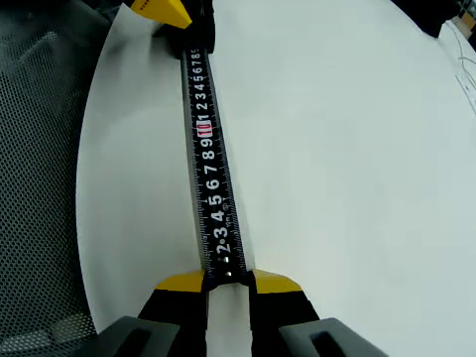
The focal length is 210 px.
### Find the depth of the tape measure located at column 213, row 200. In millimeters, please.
128

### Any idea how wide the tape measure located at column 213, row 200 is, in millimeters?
24

